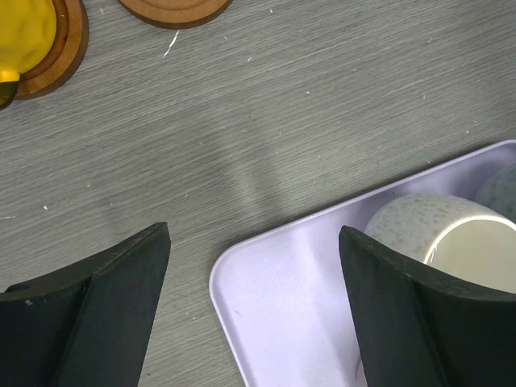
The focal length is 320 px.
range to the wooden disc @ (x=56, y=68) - 0.225 m
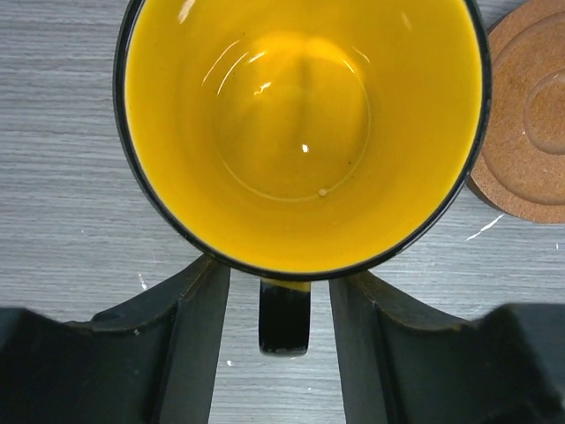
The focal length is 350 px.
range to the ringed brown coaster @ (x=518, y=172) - 0.169 m
